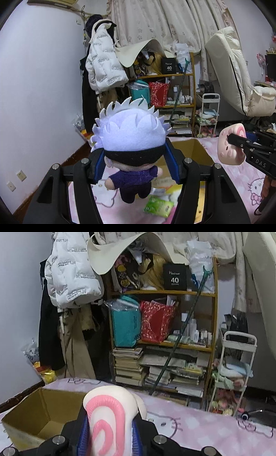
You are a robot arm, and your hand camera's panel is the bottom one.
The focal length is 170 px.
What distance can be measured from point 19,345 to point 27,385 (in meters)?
0.353

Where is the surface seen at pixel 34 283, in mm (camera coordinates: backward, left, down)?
(-1100, 802, -519)

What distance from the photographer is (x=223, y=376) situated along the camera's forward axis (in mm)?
838

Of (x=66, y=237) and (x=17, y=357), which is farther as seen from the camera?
(x=17, y=357)

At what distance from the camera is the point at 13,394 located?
3.270 ft

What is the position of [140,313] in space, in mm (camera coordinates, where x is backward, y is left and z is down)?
(-1047, -17, -189)

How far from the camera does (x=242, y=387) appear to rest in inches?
30.27

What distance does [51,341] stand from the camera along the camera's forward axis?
40.31 inches

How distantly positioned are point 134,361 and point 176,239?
0.987m

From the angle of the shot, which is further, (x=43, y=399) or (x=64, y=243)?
(x=64, y=243)

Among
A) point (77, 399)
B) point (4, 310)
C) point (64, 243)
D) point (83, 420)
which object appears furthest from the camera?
point (4, 310)

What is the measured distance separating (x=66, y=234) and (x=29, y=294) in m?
0.575

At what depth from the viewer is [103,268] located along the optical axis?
2.686 feet

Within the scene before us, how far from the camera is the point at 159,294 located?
102.1 cm

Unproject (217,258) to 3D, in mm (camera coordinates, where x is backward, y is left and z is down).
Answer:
(-795, -473, -500)

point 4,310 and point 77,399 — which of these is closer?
point 77,399

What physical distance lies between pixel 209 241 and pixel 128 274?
62.9cm

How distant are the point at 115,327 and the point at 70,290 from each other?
1.305 feet

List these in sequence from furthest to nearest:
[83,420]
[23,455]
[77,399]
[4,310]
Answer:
[4,310]
[77,399]
[83,420]
[23,455]

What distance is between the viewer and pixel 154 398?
514 mm

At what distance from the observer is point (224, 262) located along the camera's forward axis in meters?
0.904

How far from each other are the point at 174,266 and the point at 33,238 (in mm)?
1152

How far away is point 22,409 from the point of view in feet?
0.889
